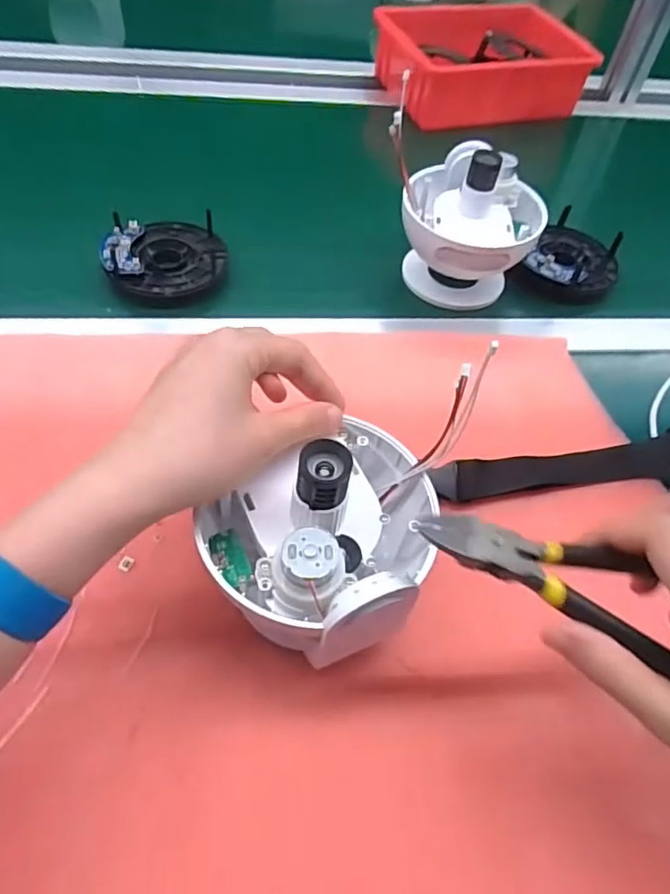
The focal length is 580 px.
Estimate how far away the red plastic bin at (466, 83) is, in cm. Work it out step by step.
Opposite edges: (375, 69), (602, 62)
Real size ≈ 29.4 cm
Size in pixels = √((602 − 375)² + (69 − 62)²) = 227 px
Depth = focal length × real size ÷ size in pixels = 580 × 29.4 ÷ 227 = 75.1 cm
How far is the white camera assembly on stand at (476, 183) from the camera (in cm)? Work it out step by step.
Opposite edges: (408, 70), (427, 303)
Real size ≈ 19.9 cm
Size in pixels = √((427 − 408)² + (303 − 70)²) = 234 px
Depth = focal length × real size ÷ size in pixels = 580 × 19.9 ÷ 234 = 49.3 cm
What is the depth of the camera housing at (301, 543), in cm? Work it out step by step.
Opposite edges: (233, 606), (431, 483)
Real size ≈ 10.8 cm
Size in pixels = √((431 − 233)² + (606 − 483)²) = 233 px
Depth = focal length × real size ÷ size in pixels = 580 × 10.8 ÷ 233 = 26.9 cm
